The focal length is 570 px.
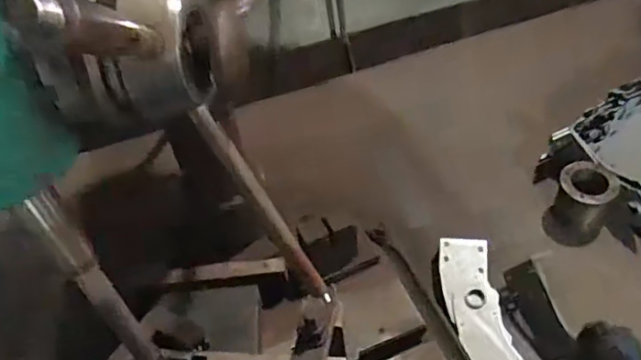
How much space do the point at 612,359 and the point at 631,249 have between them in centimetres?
25.4

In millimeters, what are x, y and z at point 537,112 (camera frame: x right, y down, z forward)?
(377, -117, 969)

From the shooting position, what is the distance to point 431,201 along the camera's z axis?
823 millimetres

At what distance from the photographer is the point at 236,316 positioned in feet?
2.006

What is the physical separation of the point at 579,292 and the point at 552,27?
0.574 metres

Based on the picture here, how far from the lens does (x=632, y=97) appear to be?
814 millimetres

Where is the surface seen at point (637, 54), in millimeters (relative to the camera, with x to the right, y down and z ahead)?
(577, -229, 1004)

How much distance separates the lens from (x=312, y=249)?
635 millimetres

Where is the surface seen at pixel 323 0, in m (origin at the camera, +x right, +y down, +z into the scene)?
(0.013, -0.415, 1.390)

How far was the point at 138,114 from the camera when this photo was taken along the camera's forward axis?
299 mm

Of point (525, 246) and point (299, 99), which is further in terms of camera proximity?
point (299, 99)

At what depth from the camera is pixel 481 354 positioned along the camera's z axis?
63.6 cm

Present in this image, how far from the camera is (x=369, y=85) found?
0.949m

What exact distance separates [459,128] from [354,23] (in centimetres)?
69.8

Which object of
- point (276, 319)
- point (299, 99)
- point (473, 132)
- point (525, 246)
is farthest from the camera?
point (299, 99)

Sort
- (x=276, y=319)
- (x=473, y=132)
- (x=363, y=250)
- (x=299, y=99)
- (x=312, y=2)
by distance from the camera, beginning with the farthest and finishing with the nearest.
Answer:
(x=312, y=2)
(x=299, y=99)
(x=473, y=132)
(x=363, y=250)
(x=276, y=319)

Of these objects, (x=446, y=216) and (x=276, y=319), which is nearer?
(x=276, y=319)

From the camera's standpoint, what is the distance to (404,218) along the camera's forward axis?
31.77 inches

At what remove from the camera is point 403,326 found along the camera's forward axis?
2.036ft

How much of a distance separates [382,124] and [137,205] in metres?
0.422

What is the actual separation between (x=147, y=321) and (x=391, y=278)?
0.279 meters

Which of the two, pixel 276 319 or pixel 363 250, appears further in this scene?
pixel 363 250

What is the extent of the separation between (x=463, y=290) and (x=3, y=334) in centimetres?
55.8
